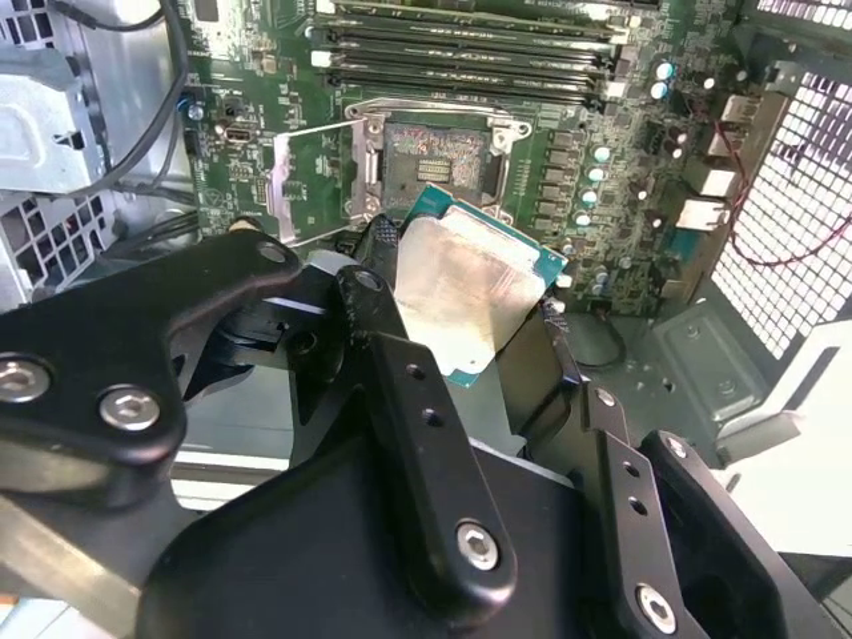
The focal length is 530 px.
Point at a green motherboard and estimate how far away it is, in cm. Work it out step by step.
Location: (549, 112)
Opposite edges: (191, 157), (690, 157)
Apparent span = 690 - 191 = 499 px
Physical span ≈ 28.5 cm
Depth = focal length · physical span / apparent span = 530 · 28.5 / 499 = 30.3 cm
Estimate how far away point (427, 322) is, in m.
0.15
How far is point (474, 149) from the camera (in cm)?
29.6
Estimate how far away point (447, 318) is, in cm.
15.0
